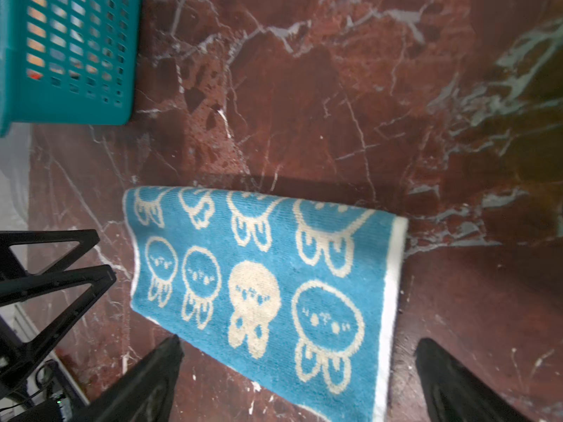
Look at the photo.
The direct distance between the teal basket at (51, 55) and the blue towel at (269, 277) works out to 25.2 cm.
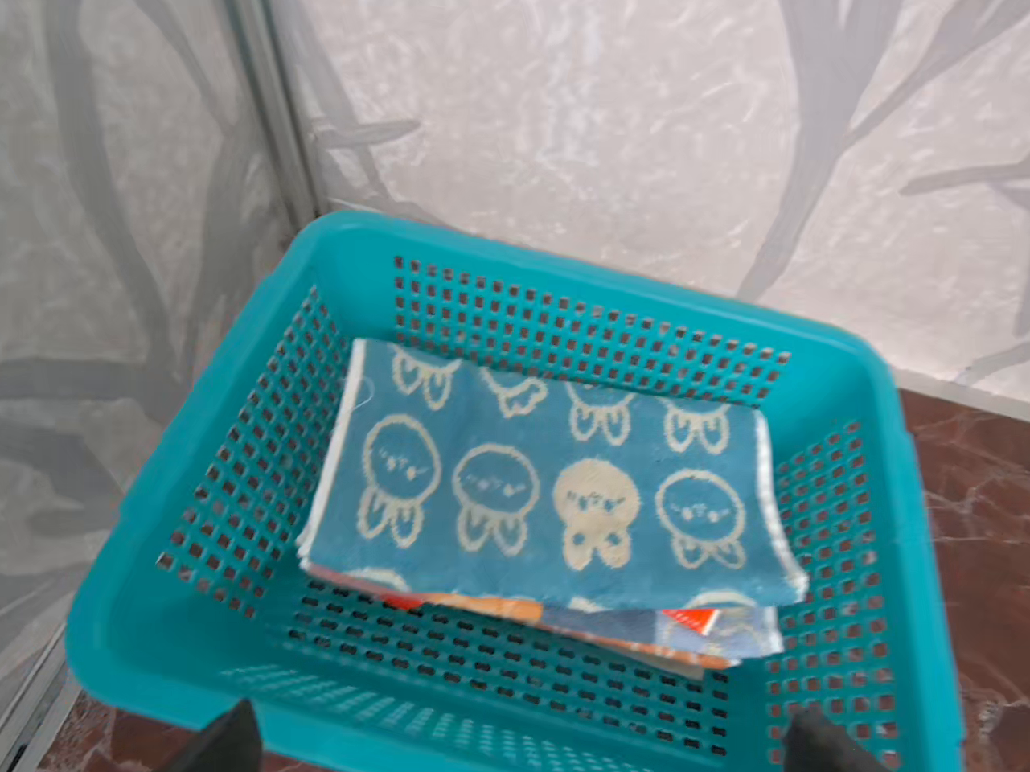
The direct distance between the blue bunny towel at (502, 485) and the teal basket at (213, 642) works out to 16.1 cm.
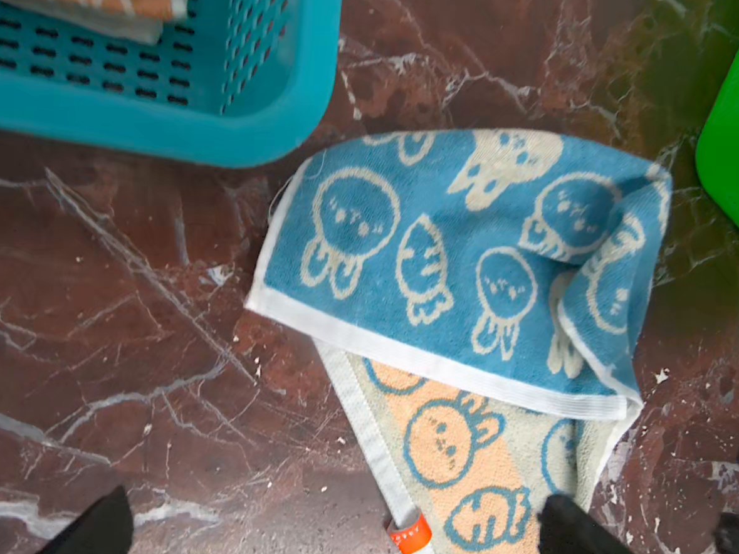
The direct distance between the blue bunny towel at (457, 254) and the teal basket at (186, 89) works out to 17.4 cm.
